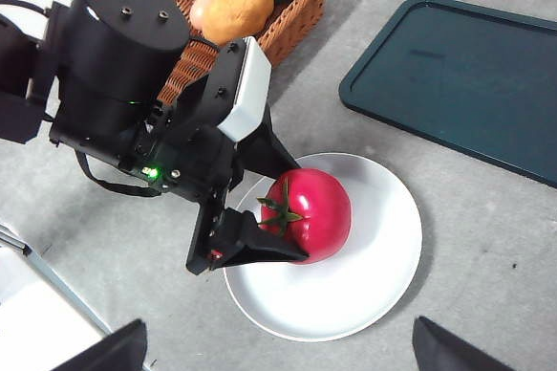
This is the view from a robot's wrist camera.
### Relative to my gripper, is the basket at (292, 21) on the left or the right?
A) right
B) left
A

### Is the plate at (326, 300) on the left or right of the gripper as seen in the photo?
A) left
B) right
B

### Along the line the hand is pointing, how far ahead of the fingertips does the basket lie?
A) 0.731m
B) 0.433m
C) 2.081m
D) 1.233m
B

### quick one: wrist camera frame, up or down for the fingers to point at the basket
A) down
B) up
B

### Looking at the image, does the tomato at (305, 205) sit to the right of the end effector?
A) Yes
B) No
A

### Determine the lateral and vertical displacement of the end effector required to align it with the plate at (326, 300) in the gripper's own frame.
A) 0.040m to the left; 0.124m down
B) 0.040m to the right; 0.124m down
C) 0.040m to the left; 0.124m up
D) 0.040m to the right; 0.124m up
B

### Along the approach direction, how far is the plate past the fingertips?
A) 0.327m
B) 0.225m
B

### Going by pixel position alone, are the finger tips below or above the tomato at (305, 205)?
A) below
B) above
A

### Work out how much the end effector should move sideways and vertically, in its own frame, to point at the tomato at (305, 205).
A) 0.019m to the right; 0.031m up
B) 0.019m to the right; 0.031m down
B

